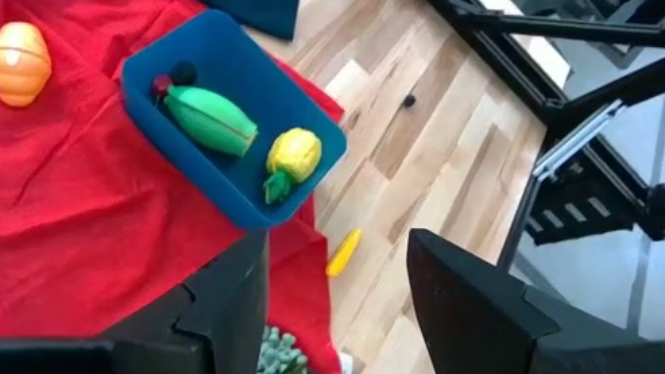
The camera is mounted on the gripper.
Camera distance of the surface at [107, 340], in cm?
3.4

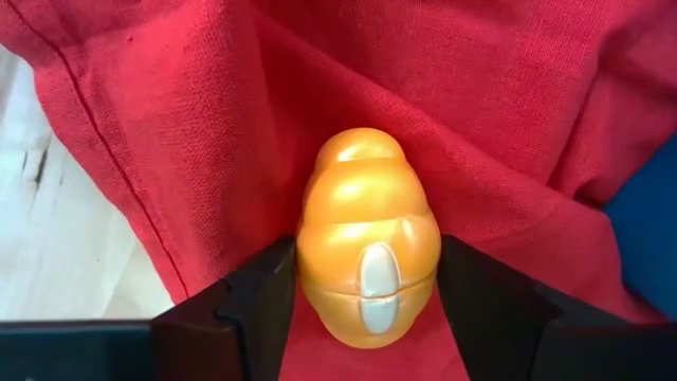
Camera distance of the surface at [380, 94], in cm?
8.7

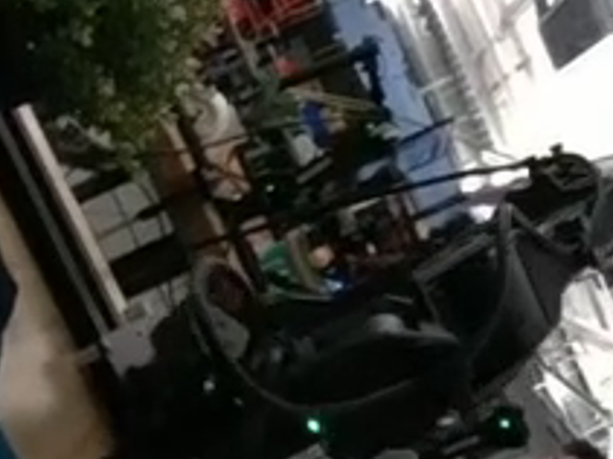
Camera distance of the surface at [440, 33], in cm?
497.1

